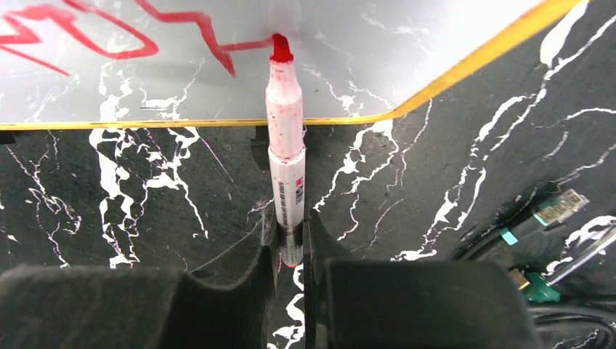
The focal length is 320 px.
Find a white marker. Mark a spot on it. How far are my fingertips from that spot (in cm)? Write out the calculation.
Where the fingertips would meet: pixel (291, 215), depth ≈ 14.9 cm
White marker: pixel (283, 91), depth ≈ 6.9 cm
Forward = object depth - fingertip depth = 6.9 - 14.9 = -8.0 cm
Right of the fingertips ≈ 0.2 cm
Down from the fingertips ≈ -3.7 cm
Distance = sqrt(forward^2 + right^2 + down^2) = sqrt((-8.0)^2 + 0.2^2 + (-3.7)^2) = 8.8 cm
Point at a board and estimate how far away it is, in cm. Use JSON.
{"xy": [129, 63], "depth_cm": 7.3}
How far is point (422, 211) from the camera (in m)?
0.188
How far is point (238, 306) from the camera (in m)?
0.048
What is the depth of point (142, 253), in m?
0.220
